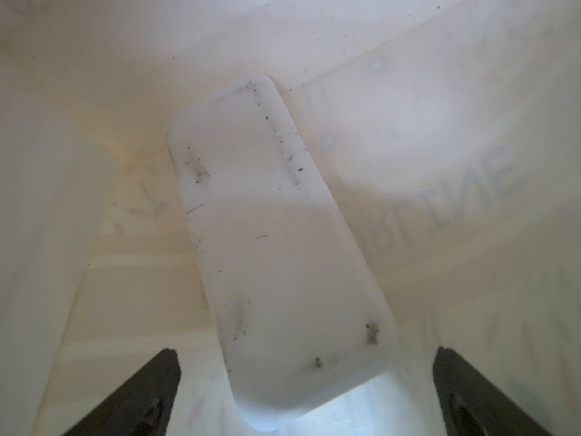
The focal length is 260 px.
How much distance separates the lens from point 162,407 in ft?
0.293

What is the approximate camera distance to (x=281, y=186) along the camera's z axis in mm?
143

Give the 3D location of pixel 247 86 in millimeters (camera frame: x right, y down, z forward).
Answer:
(-27, -78, 168)

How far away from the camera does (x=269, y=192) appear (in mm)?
143

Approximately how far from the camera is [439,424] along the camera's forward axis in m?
0.120

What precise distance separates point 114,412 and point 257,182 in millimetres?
104

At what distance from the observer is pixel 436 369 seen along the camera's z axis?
9.2 centimetres

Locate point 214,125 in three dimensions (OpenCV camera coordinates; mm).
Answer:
(-47, -54, 166)

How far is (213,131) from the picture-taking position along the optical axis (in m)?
0.165

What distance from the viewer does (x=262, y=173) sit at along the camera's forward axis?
14.8cm

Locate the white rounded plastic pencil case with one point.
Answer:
(279, 233)

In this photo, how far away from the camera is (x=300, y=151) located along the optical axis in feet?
0.480
